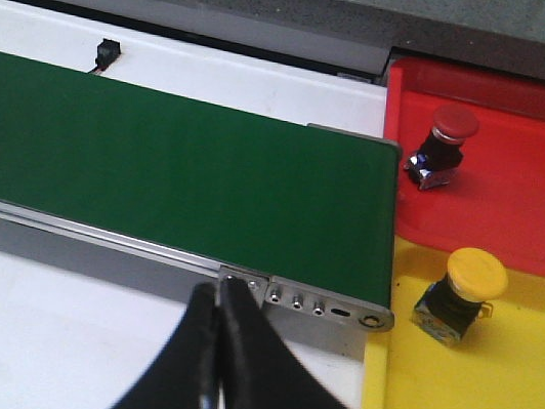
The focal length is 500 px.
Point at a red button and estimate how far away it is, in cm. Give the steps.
Location: (456, 122)
Opposite edges: (434, 121), (477, 121)
Size in pixels = 477 - 434 = 43 px
True size ≈ 3.5 cm
Distance = focal length * true size / size in pixels = 500 * 3.5 / 43 = 40.7 cm
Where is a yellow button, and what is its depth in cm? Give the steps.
Location: (478, 276)
Opposite edges: (469, 248), (486, 299)
Size in pixels = sqrt((486 - 469)^2 + (299 - 248)^2) = 54 px
True size ≈ 3.5 cm
Distance = focal length * true size / size in pixels = 500 * 3.5 / 54 = 32.4 cm
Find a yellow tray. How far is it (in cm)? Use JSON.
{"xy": [476, 390], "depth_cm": 35.7}
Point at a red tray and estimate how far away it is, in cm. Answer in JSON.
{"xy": [492, 209], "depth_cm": 46.7}
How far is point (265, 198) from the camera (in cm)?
36.9
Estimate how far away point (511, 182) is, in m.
0.490
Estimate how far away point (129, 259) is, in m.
0.408
